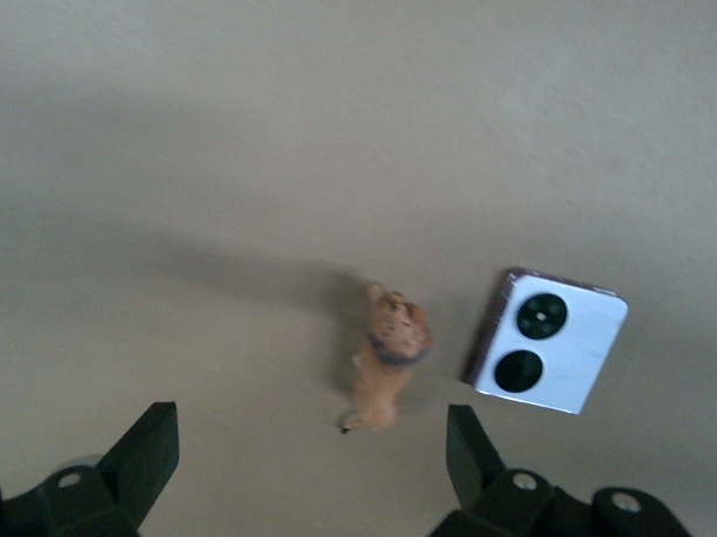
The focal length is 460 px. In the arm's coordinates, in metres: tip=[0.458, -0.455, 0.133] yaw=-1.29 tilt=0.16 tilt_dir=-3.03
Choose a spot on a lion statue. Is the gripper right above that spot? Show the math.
Lion statue: at (386, 355)
Where the gripper would land: (331, 305)
Gap right in the picture ≈ 0.031 m
Gap up in the picture ≈ -0.002 m
Picture right, in the arm's axes = (cos(yaw), sin(yaw)) = (cos(-1.29), sin(-1.29)) = (0.277, -0.961)
Picture up, in the arm's axes = (-sin(yaw), cos(yaw)) = (0.961, 0.277)
Move = gap right × picture right + gap up × picture up = 0.031 × (0.277, -0.961) + (-0.002) × (0.961, 0.277) = (0.007, -0.030) m
New position = tip + move = (0.458, -0.455) + (0.007, -0.030) = (0.465, -0.485) m
Distance to move = √(0.007² + (-0.030)²) = 0.031 m
Lined up (within 0.02 m)? 0.031 ≥ 0.02, so no
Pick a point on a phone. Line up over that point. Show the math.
Phone: at (549, 342)
Where the gripper would land: (331, 305)
Gap right in the picture ≈ 0.136 m
Gap up in the picture ≈ -0.020 m
Picture right, in the arm's axes = (cos(yaw), sin(yaw)) = (cos(-1.29), sin(-1.29)) = (0.277, -0.961)
Picture up, in the arm's axes = (-sin(yaw), cos(yaw)) = (0.961, 0.277)
Move = gap right × picture right + gap up × picture up = 0.136 × (0.277, -0.961) + (-0.020) × (0.961, 0.277) = (0.018, -0.136) m
New position = tip + move = (0.458, -0.455) + (0.018, -0.136) = (0.476, -0.591) m
Distance to move = √(0.018² + (-0.136)²) = 0.137 m
Lined up before moving (within 0.02 m)? 0.137 ≥ 0.02, so no
